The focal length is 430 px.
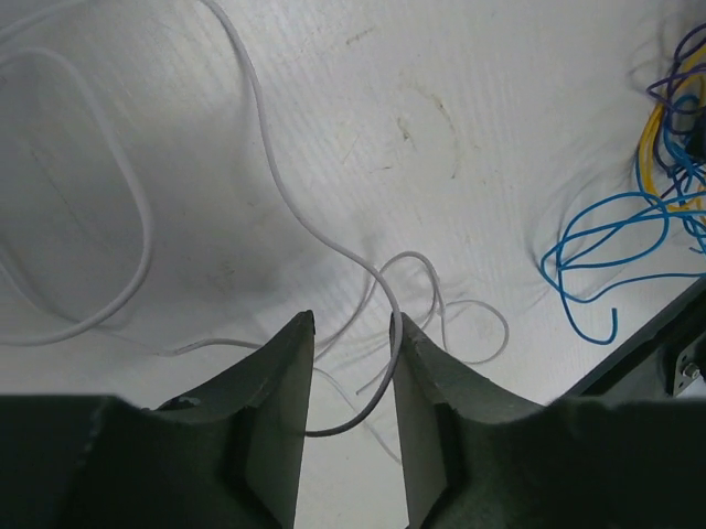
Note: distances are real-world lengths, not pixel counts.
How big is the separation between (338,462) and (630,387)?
26.2 cm

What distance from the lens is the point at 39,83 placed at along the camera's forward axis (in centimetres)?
10.0

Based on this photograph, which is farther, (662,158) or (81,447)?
(662,158)

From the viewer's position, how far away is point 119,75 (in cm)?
10.6

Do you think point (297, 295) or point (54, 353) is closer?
point (54, 353)

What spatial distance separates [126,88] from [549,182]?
0.17 metres

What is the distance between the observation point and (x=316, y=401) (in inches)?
7.44

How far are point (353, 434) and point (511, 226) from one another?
4.91 inches

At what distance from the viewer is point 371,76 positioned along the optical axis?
13.7cm

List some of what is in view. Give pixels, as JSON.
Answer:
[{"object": "white wire", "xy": [281, 190]}]

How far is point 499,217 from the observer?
191mm

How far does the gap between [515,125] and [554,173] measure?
3.7 cm

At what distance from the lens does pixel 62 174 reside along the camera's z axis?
110mm

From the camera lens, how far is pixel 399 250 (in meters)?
0.17

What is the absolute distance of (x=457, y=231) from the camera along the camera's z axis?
18.3cm

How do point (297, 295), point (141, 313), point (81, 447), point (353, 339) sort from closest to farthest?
point (81, 447) < point (141, 313) < point (297, 295) < point (353, 339)

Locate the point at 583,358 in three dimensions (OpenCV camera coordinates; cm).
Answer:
(15.3, 5.9, 28.9)

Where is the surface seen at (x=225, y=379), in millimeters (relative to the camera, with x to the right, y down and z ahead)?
(-26, 22, 87)
